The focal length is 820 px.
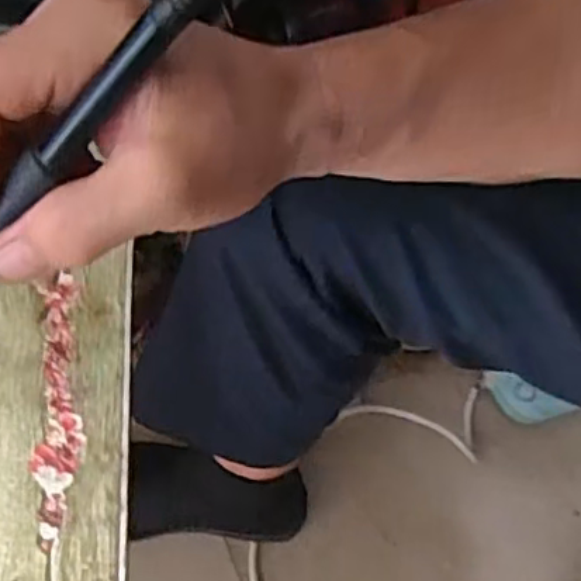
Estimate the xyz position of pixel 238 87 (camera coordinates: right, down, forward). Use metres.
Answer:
(-0.018, -0.065, 0.271)

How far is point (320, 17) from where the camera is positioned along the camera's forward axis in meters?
0.983

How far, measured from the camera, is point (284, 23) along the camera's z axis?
96.2 centimetres

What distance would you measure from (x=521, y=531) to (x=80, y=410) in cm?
61.5

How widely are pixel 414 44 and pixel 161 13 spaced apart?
4.63 inches

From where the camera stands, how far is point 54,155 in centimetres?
25.5

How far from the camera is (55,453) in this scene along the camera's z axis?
0.333 metres

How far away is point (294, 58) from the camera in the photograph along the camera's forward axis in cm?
29.4

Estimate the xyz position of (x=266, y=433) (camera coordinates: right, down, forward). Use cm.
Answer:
(-1.9, 10.7, 60.7)

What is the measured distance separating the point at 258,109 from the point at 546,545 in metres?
0.693

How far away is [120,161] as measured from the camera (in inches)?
9.86

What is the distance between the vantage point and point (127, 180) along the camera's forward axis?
25.1 cm

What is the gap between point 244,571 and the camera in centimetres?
77.1

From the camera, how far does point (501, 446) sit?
0.870 meters

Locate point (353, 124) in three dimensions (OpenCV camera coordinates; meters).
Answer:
(0.021, -0.058, 0.302)
